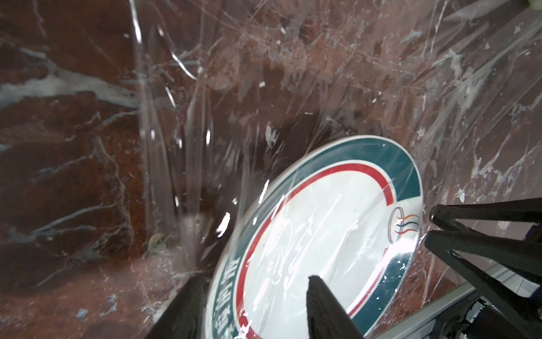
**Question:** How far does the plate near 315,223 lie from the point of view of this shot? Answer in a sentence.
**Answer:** Measured from the camera, the plate near 315,223 is 14.9 centimeters away.

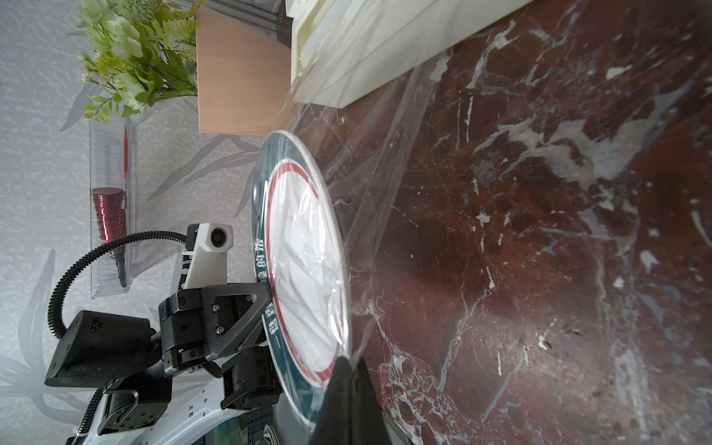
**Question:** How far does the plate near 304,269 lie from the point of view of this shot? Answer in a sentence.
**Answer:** Measured from the camera, the plate near 304,269 is 18.1 centimeters away.

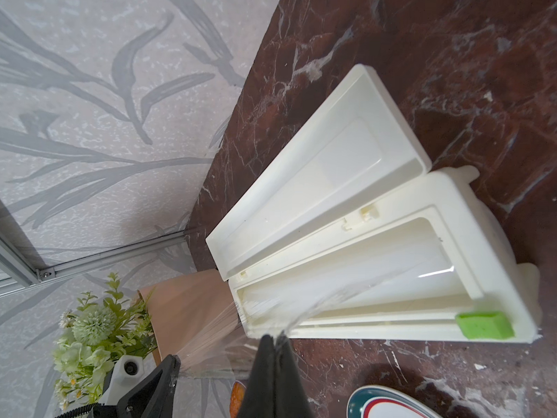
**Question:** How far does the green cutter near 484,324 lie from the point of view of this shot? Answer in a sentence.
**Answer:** Measured from the camera, the green cutter near 484,324 is 12.7 centimeters away.

